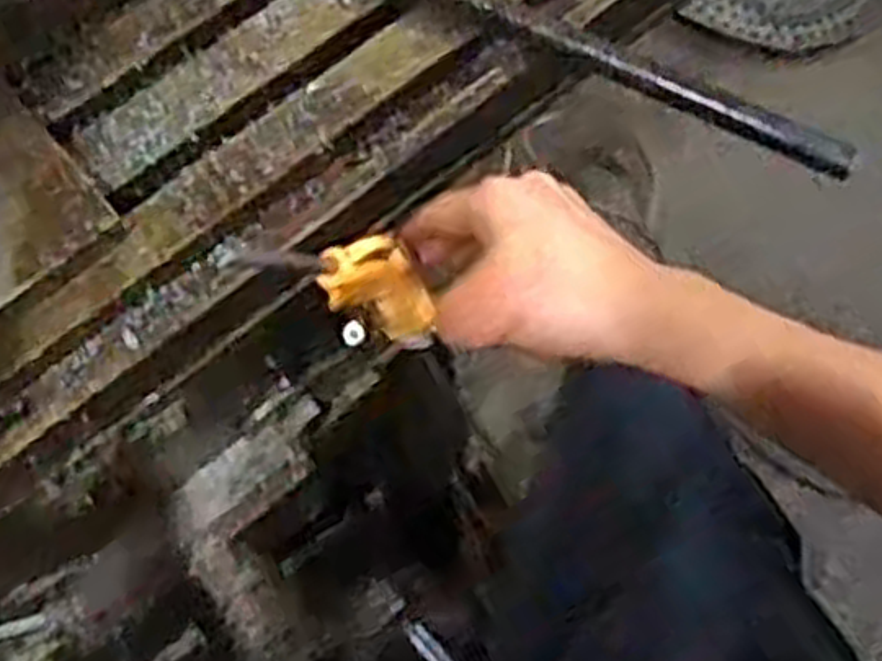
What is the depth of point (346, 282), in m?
0.51
